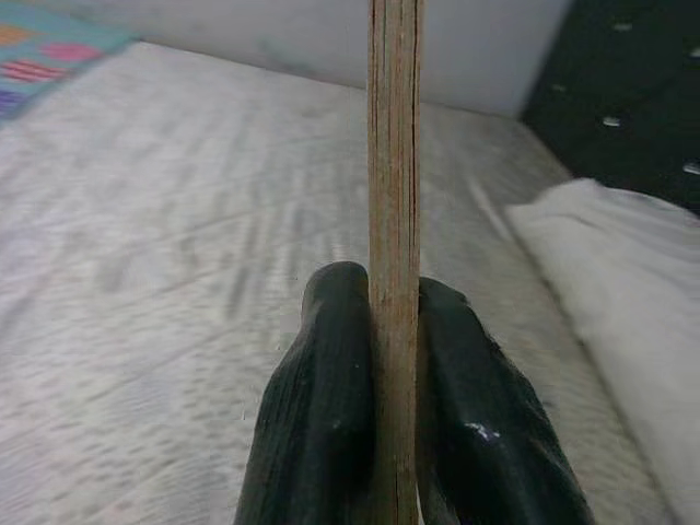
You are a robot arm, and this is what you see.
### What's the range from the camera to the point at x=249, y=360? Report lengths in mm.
About 500 millimeters

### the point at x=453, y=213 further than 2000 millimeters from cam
No

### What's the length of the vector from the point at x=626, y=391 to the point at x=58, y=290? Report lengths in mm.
About 687 millimeters

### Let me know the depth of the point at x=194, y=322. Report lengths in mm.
About 526 millimeters

